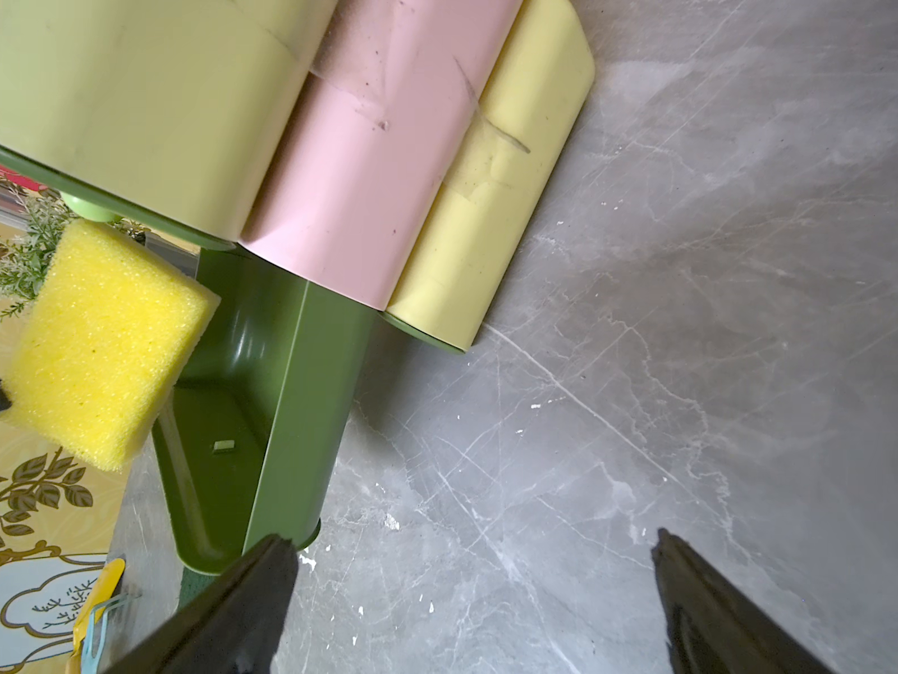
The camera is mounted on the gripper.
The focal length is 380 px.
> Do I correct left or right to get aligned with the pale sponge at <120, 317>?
left
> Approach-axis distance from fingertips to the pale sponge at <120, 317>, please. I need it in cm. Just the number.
10.7
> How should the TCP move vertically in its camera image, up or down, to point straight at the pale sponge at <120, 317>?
up
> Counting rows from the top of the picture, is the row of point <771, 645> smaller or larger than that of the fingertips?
larger
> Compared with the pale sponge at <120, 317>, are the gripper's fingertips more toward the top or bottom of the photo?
bottom
